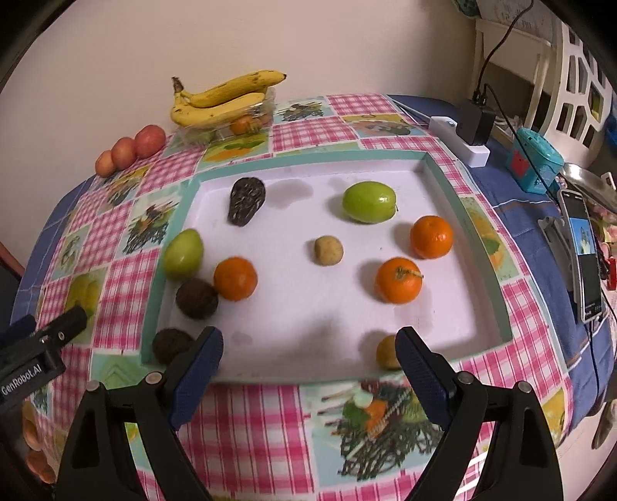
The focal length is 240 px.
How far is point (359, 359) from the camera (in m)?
0.158
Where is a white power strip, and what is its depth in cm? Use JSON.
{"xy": [460, 139], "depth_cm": 26.2}
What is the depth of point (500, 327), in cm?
13.5
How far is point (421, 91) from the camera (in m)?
0.417
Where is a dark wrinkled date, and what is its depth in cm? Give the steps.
Position in the image: (245, 200)
Edges: (229, 200), (263, 204)
Size in the image = sqrt((263 - 229)^2 + (204 - 200)^2) = 34 px
Physical size: about 3.5 cm
Depth = focal length * physical size / size in the image = 240 * 3.5 / 34 = 24.7 cm
